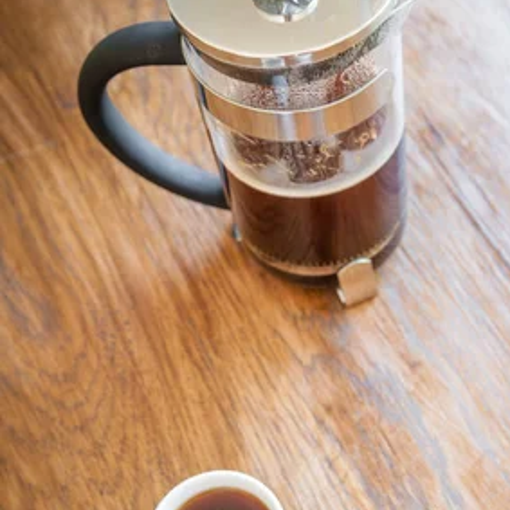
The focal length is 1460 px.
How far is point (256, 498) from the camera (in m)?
0.75
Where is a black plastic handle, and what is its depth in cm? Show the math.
Position in the image: (118, 127)
Endpoints: (109, 35), (188, 199)
Apparent size = sqrt((188 - 109)^2 + (199 - 35)^2) = 182 px
Actual size: about 9.5 cm
Depth = focal length * actual size / apparent size = 1460 * 9.5 / 182 = 76.2 cm
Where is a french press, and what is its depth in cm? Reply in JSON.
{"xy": [283, 81], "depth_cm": 68.5}
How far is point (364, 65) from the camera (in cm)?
70.8
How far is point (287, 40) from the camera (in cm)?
66.7
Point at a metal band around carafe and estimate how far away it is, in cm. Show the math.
Position in the image: (300, 118)
Endpoints: (213, 116), (386, 103)
Apparent size = sqrt((386 - 213)^2 + (116 - 103)^2) = 173 px
Actual size: about 8.5 cm
Depth = focal length * actual size / apparent size = 1460 * 8.5 / 173 = 71.7 cm
